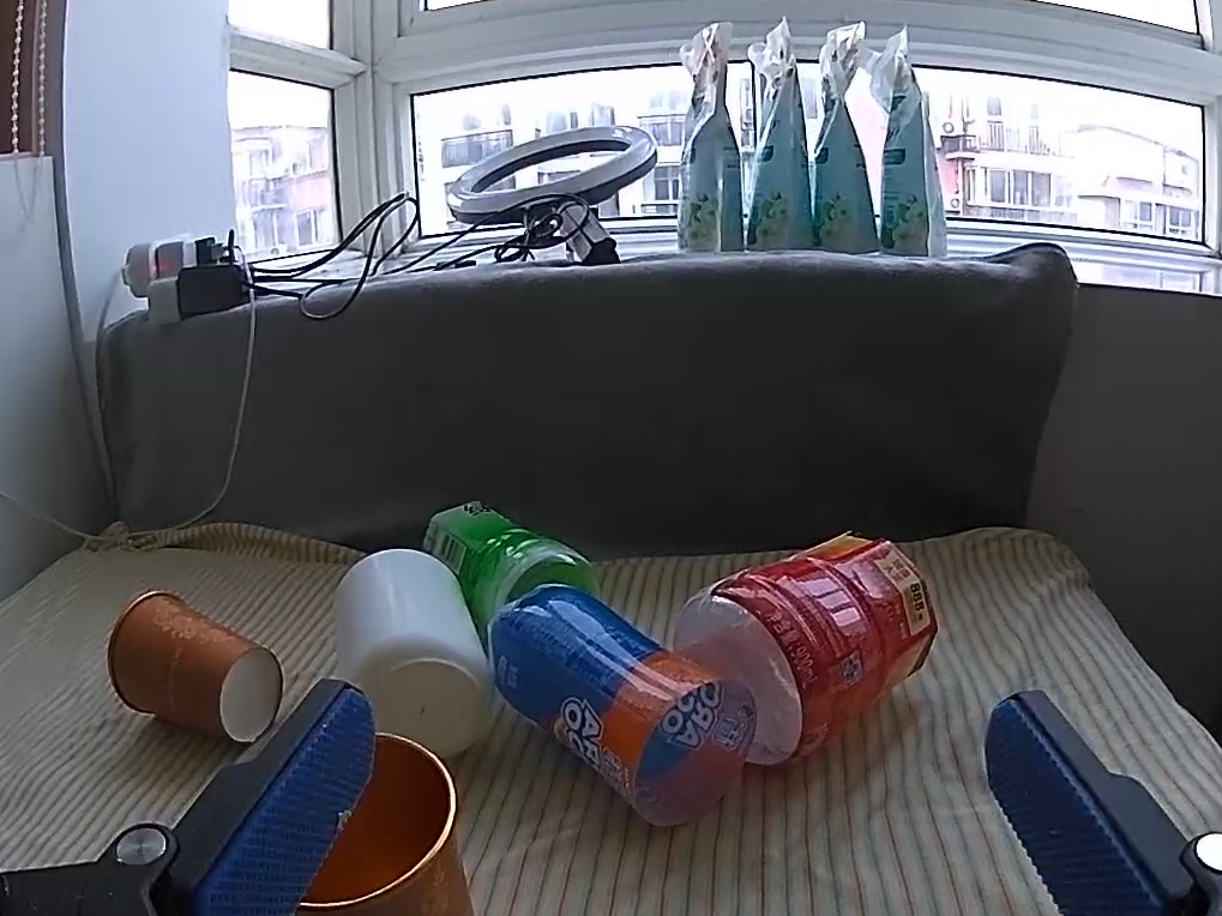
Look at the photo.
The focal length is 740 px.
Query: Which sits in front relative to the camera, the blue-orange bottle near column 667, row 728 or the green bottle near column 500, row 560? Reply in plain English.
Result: The blue-orange bottle.
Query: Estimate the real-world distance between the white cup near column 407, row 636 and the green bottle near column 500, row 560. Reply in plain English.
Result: My estimate is 8.9 cm.
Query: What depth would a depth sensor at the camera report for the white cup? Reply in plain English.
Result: Roughly 29.6 cm from the viewpoint.
